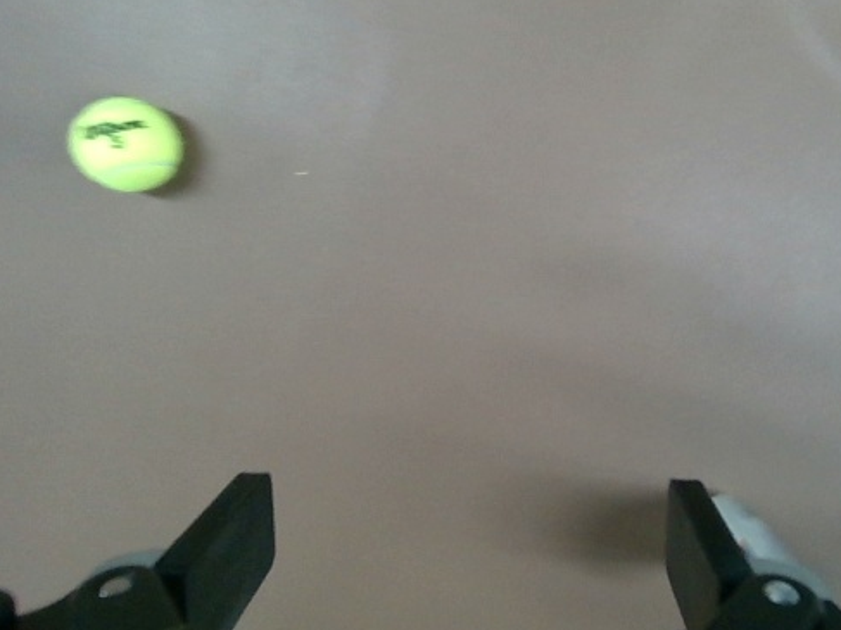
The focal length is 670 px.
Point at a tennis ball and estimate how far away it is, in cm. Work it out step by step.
Pixel: (125, 142)
Edges: (125, 97), (125, 190)
Size in pixels = 190 − 97 = 93 px
Actual size ≈ 6.7 cm
Depth = focal length × actual size / size in pixels = 670 × 6.7 / 93 = 48.3 cm
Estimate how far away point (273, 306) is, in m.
0.551
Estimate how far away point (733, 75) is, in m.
0.551
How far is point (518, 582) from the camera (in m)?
0.607
